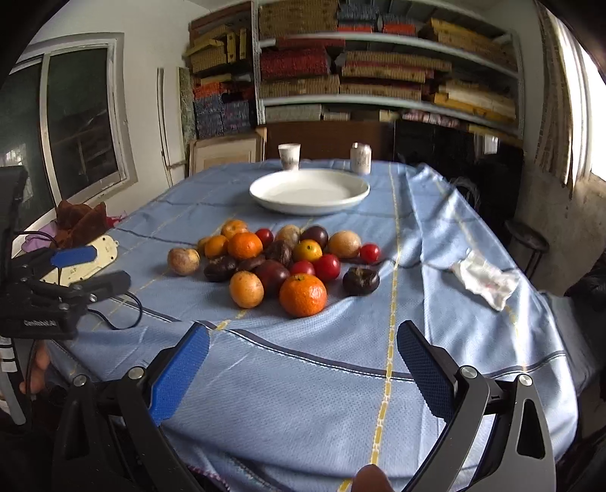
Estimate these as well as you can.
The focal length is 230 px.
In terms of distance from the camera, does the big orange at 303,294 exceed the brownish round fruit at 183,261? No.
How far from the camera would you say the spot at pixel 210,355 is? Give it in mm. 171 millimeters.
What's the distance to the spot at pixel 192,190 from the camera position? Give it in mm. 625 millimeters.
